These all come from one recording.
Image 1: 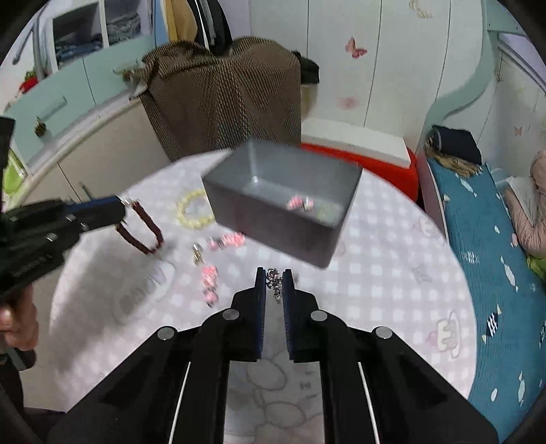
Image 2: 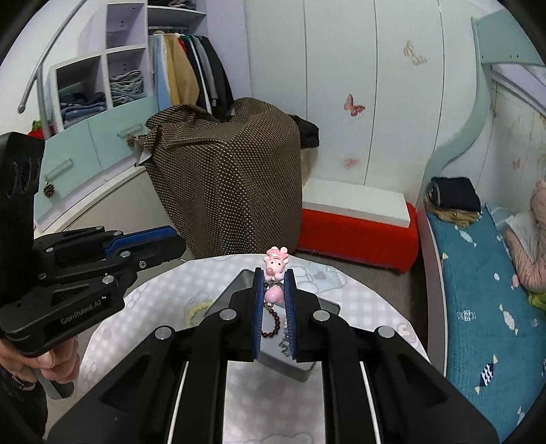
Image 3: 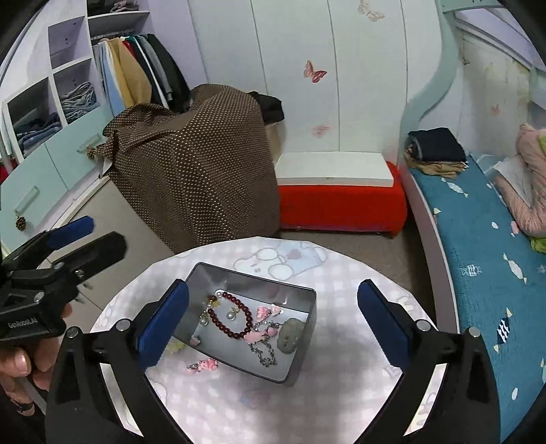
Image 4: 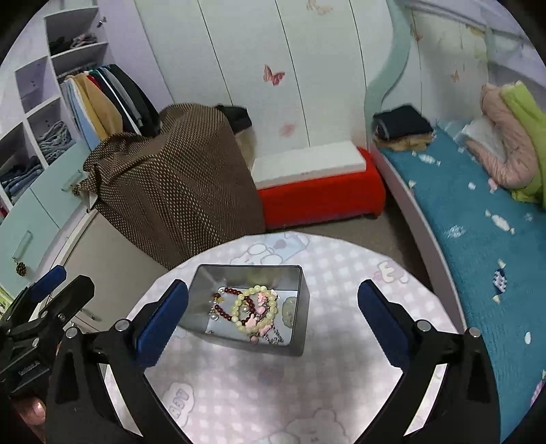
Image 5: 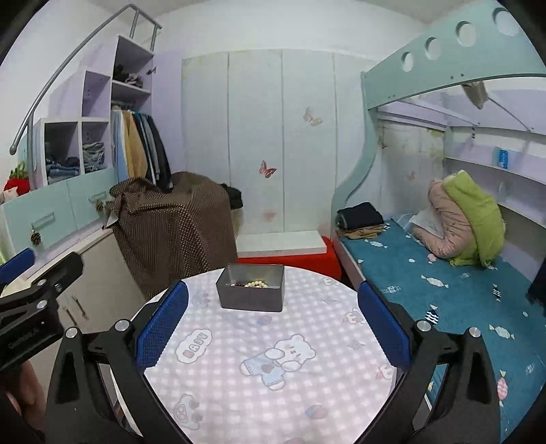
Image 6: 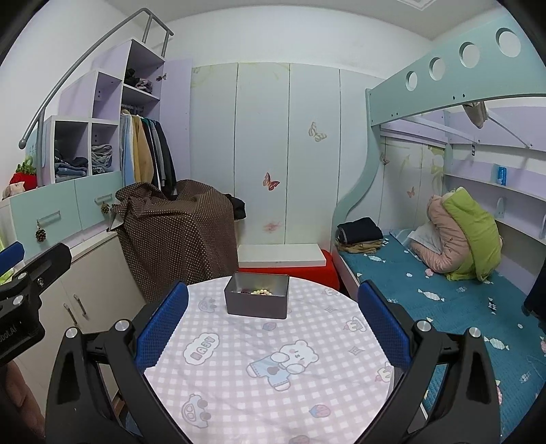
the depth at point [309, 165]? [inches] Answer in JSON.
{"result_in": 59.4}

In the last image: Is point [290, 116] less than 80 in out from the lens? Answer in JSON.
{"result": true}

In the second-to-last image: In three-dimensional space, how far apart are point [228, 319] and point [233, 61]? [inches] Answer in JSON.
{"result_in": 63.6}

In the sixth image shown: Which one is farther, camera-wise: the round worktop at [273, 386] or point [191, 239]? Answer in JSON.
{"result": "point [191, 239]"}

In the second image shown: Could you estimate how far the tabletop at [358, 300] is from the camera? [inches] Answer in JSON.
{"result_in": 11.7}

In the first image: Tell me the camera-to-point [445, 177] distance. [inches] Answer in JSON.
{"result_in": 28.9}

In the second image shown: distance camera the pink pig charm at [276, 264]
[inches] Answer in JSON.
{"result_in": 5.2}

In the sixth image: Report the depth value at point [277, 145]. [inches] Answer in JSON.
{"result_in": 57.9}

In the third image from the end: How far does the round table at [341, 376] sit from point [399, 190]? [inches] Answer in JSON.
{"result_in": 34.8}

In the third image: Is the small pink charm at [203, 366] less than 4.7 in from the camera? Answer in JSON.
{"result": false}

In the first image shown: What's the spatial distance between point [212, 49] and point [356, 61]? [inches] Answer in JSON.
{"result_in": 31.2}

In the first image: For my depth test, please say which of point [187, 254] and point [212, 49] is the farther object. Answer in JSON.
{"result": "point [212, 49]"}

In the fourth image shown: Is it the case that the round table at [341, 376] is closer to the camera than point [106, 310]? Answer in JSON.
{"result": true}

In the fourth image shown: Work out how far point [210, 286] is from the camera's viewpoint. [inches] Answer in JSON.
{"result_in": 11.4}

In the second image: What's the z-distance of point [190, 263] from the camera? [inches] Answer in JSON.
{"result_in": 15.3}

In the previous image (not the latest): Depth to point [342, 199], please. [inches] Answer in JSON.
{"result_in": 60.9}

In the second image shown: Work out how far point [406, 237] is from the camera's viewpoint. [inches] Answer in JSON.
{"result_in": 36.5}

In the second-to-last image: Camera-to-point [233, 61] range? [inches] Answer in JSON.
{"result_in": 47.6}

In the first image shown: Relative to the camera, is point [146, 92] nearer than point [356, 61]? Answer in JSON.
{"result": true}

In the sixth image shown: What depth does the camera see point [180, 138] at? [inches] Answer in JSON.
{"result_in": 54.3}

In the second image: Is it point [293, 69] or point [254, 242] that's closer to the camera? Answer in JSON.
{"result": "point [254, 242]"}

